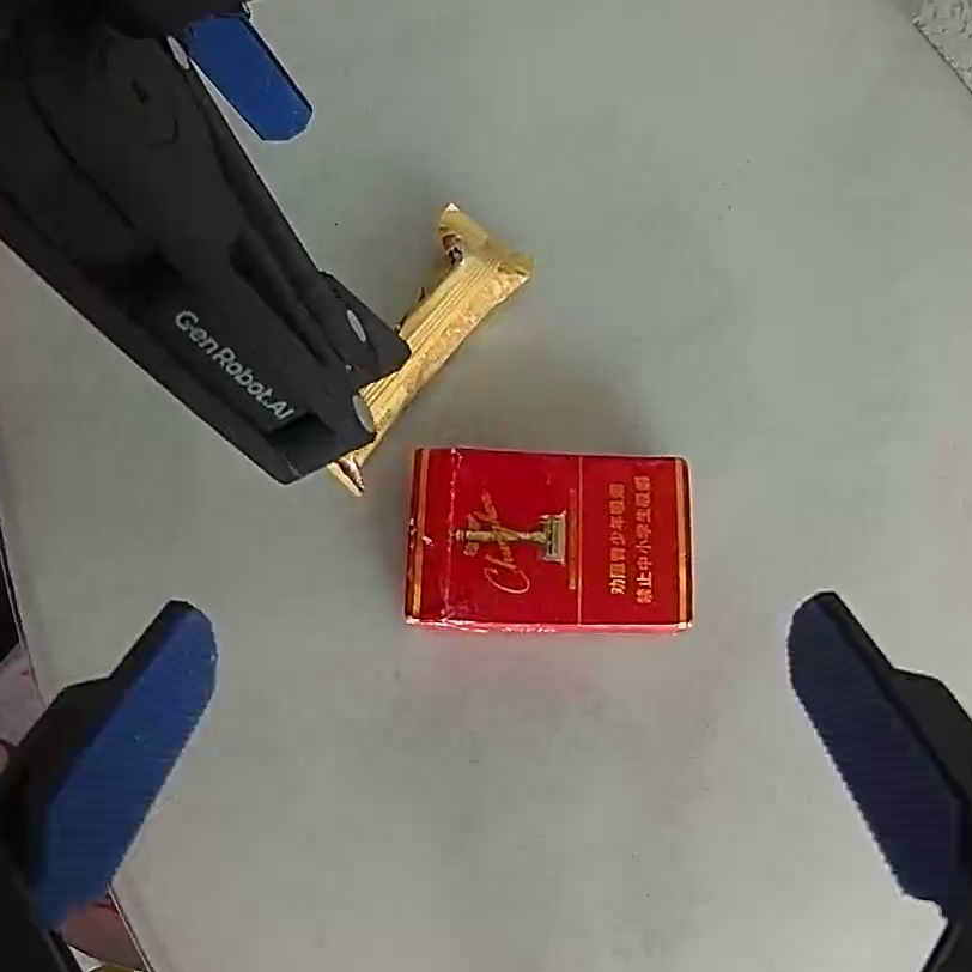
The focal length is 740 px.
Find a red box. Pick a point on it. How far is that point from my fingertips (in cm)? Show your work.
Where the fingertips would meet: at (515, 607), depth ≈ 12.9 cm
Red box: at (517, 541), depth ≈ 22.1 cm
Ahead = object depth − fingertip depth = 22.1 − 12.9 = 9.2 cm
Right of the fingertips ≈ 0.1 cm
Down from the fingertips ≈ 0.5 cm
Total distance = √(ahead² + right² + down²) = √(9.2² + 0.1² + 0.5²) = 9.2 cm
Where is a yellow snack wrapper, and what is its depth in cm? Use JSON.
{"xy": [484, 271], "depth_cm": 25.7}
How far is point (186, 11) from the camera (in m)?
0.07
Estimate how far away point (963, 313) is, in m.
0.28
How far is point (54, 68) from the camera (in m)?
0.07
